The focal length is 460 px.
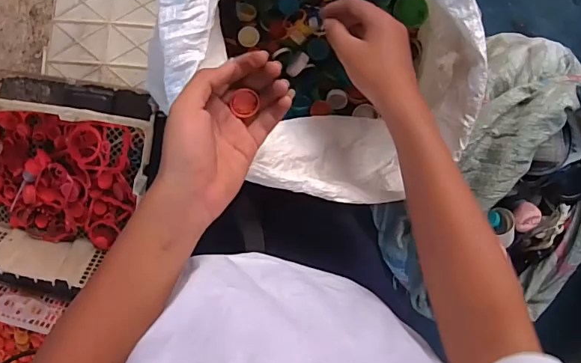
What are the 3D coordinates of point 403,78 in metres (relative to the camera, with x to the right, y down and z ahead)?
(0.109, -0.098, 0.423)

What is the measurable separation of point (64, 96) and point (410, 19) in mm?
701

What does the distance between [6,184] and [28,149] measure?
0.344 ft

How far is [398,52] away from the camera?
430 millimetres

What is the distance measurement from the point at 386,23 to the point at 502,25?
3.713ft

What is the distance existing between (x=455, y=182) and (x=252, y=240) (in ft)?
0.692

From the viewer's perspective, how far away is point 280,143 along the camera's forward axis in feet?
1.596

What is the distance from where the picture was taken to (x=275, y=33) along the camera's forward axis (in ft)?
2.131

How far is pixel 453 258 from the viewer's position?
14.77 inches

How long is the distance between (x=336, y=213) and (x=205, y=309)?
1.374 feet

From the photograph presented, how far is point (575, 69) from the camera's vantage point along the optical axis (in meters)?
0.783

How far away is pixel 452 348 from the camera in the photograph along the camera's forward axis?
14.82 inches

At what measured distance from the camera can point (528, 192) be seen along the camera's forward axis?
86.1 cm

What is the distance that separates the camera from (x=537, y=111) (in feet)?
2.114

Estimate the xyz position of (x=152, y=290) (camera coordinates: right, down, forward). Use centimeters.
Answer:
(-10.9, 8.7, 34.8)

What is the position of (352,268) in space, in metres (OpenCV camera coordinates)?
(0.082, 0.112, 0.585)

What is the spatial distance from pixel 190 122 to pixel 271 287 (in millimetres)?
152

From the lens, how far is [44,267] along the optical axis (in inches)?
33.55
